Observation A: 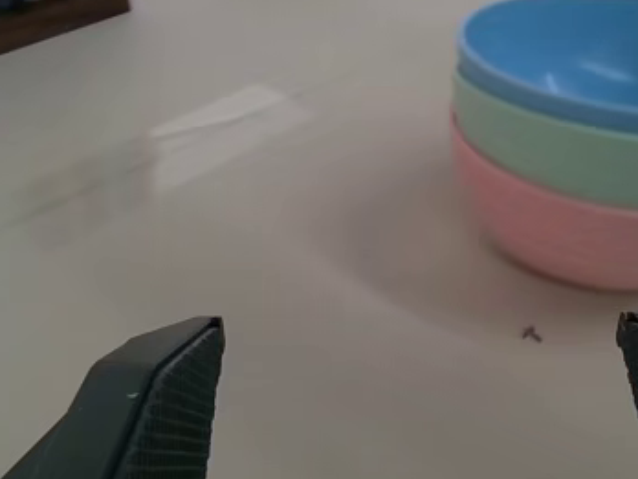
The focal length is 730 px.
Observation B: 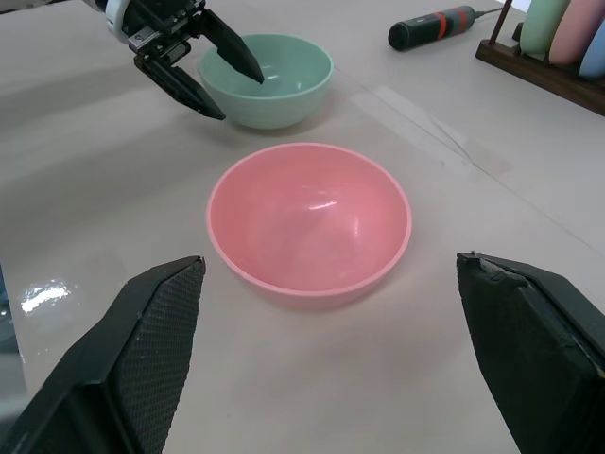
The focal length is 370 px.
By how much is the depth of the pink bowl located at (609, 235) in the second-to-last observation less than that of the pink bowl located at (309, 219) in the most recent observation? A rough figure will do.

7 cm.

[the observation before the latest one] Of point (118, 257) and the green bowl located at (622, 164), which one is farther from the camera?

Point (118, 257).

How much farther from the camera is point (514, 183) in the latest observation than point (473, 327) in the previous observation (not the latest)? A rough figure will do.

8 cm.

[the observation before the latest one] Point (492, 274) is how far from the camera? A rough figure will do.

29 cm.

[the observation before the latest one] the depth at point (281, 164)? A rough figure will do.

37 cm.

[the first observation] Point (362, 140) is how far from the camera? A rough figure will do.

39 cm.

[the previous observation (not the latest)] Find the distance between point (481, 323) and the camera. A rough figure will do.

26 cm.

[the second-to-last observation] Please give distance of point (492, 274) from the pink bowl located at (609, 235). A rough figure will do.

6 cm.

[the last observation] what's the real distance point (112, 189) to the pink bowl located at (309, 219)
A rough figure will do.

17 cm.

